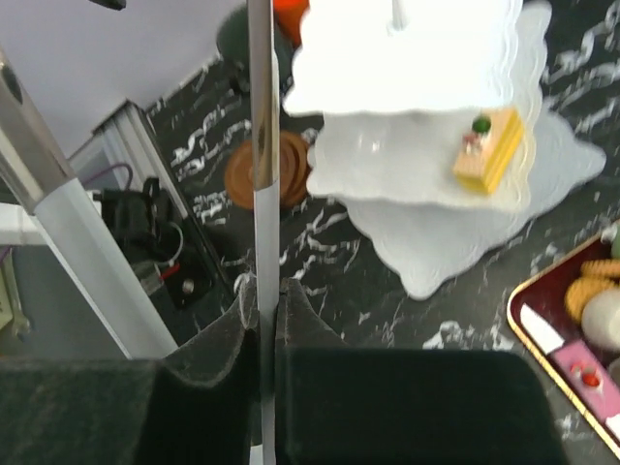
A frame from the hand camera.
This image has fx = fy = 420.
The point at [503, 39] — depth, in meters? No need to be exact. 0.26 m
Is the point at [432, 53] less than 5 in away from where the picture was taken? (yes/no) no
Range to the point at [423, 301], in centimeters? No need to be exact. 49 cm
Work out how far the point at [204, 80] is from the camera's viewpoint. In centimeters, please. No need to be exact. 71 cm
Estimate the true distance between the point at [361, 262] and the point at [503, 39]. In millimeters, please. 314 mm
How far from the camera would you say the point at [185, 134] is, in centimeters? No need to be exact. 69 cm
